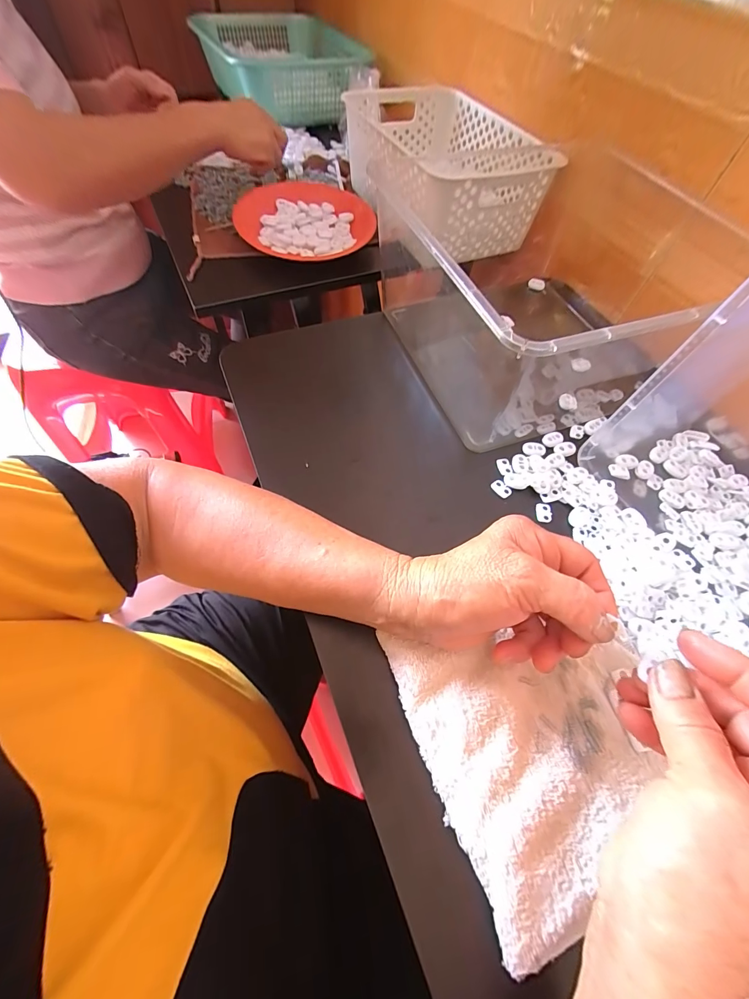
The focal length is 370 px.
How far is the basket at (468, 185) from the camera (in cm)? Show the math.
Opposite edges: (341, 96), (537, 214)
Real size ≈ 35.0 cm
Size in the image = √((537 - 341)² + (214 - 96)²) = 229 px
Depth = focal length · real size / size in the image = 370 · 35.0 / 229 = 56.6 cm
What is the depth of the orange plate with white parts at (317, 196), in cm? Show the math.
Opposite edges: (232, 220), (376, 220)
Real size ≈ 21.1 cm
Size in the image = 376 - 232 = 144 px
Depth = focal length · real size / size in the image = 370 · 21.1 / 144 = 54.2 cm
